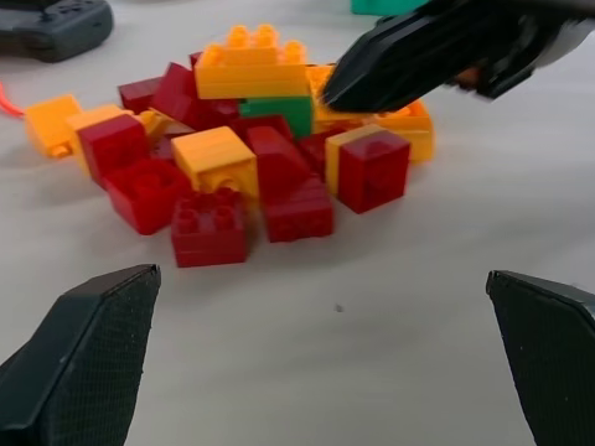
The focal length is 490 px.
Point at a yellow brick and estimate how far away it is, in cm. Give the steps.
Location: (48, 134)
Opposite edges: (47, 101), (64, 155)
Apparent span = sqrt((64 - 47)^2 + (155 - 101)^2) = 57 px
Physical span: about 3.3 cm
Distance from the camera = focal length * physical span / apparent span = 490 * 3.3 / 57 = 28.4 cm
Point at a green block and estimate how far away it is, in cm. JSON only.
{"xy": [296, 109], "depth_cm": 26.1}
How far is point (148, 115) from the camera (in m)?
0.289
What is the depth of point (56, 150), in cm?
29.4
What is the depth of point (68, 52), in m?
0.447
